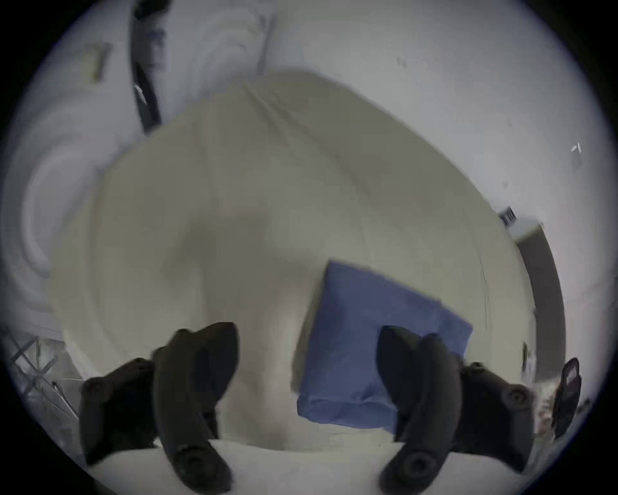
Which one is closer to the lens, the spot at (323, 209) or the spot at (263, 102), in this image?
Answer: The spot at (323, 209)
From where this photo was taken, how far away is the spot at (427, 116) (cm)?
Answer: 64.2 centimeters
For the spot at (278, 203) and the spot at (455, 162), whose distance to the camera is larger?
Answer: The spot at (455, 162)
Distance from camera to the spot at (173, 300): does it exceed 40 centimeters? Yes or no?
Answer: No
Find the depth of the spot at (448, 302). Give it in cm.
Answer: 28.5 centimeters
